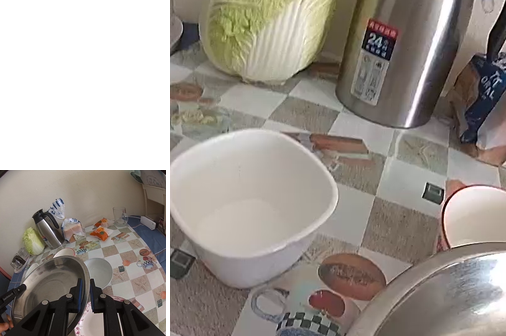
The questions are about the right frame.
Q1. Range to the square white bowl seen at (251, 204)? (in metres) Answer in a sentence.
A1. Relative to the camera, the square white bowl seen at (251, 204) sits at a depth of 0.310 m.

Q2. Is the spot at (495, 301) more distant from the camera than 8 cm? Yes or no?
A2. Yes

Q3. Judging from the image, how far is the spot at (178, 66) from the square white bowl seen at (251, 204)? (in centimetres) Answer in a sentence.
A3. The segment joining the spot at (178, 66) and the square white bowl seen at (251, 204) has a length of 26.6 cm.

